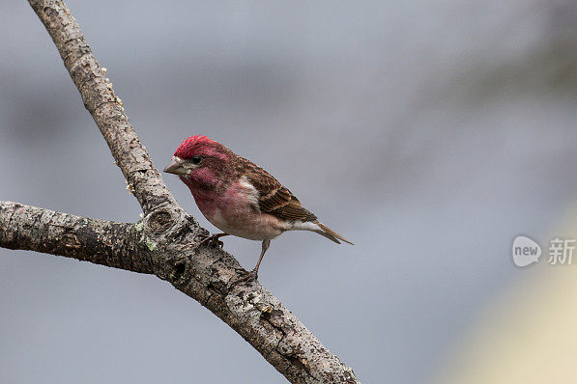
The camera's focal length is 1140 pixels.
In this image, the depth of the bird seen at (241, 195) is roughly 78.3 cm.
Measured from the camera, the spot at pixel (562, 64) is 107.3 cm away.
The spot at pixel (210, 241) lies at roughly 72.9 cm from the camera.
In camera coordinates, the spot at pixel (298, 357) has a depth of 67.9 cm.
The distance between the lens and the spot at pixel (227, 290) is 70.4 cm.
